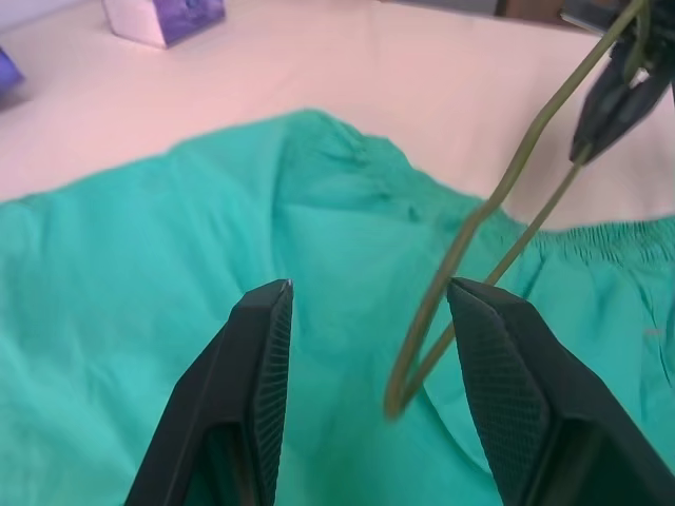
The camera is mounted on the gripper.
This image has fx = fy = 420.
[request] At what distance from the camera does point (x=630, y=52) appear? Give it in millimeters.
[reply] 227 mm
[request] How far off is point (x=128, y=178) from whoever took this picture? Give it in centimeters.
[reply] 30.0 cm
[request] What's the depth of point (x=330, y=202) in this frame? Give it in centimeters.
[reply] 27.3 cm
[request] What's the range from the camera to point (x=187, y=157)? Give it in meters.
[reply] 0.299 m
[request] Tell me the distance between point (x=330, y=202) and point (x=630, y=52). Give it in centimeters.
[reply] 18.8 cm
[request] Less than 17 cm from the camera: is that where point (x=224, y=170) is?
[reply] no
